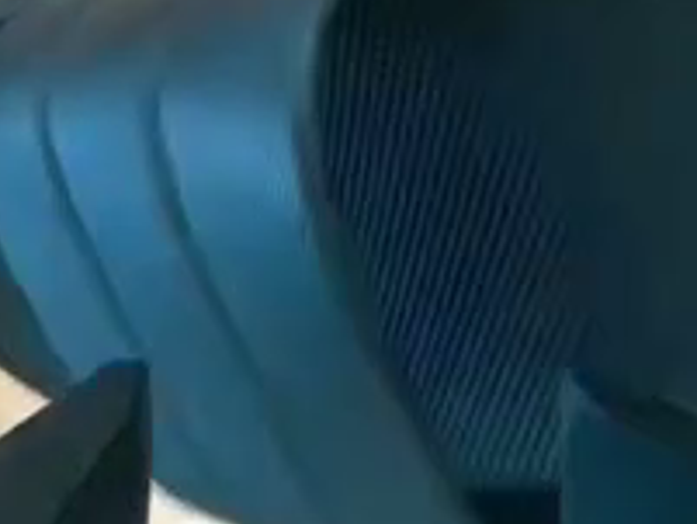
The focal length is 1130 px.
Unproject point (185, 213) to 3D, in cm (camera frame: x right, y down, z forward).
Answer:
(-2.0, -0.6, 13.7)

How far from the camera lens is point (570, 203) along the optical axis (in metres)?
0.144

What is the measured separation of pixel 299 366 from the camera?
141mm

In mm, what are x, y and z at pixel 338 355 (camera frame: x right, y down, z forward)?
(-1, 11, 137)

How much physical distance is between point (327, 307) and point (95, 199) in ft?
0.111

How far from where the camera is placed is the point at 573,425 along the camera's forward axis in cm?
9.9

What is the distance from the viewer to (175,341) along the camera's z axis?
0.492 ft

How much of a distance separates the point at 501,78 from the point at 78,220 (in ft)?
0.188

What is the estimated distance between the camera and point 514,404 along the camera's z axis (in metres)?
0.152

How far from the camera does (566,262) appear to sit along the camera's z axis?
0.147 m

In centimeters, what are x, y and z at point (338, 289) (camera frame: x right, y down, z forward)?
(-0.1, 0.3, 13.3)

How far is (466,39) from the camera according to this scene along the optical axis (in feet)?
0.447

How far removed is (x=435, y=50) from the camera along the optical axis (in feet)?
0.445

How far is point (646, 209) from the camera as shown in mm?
144
